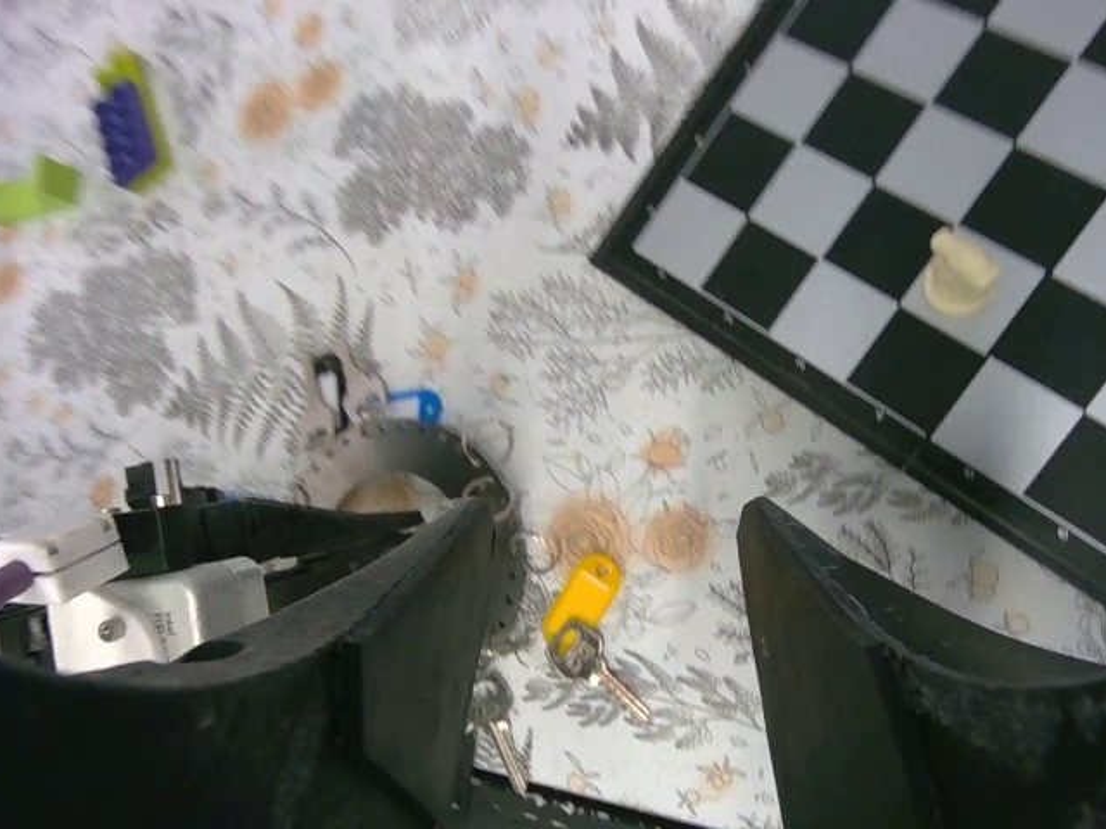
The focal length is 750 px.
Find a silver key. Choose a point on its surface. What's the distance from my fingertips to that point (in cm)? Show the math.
Where the fingertips would meet: pixel (614, 515), depth ≈ 14.9 cm
Silver key: pixel (578, 660), depth ≈ 33.0 cm
Ahead = object depth − fingertip depth = 33.0 − 14.9 = 18.1 cm
Right of the fingertips ≈ -1.7 cm
Down from the fingertips ≈ 8.7 cm
Straight-line distance = √(ahead² + right² + down²) = √(18.1² + (-1.7)² + 8.7²) = 20.2 cm
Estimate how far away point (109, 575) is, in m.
0.184
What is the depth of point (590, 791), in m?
0.322
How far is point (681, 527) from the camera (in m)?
0.323
